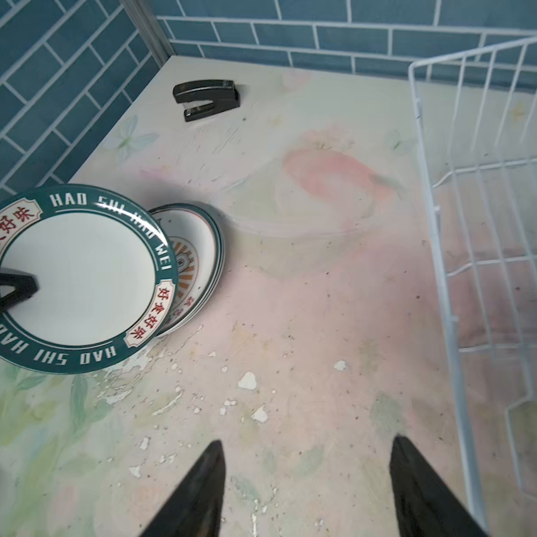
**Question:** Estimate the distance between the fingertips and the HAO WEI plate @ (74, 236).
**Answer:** The HAO WEI plate @ (74, 236) sits 32.8 centimetres from the gripper's fingertips.

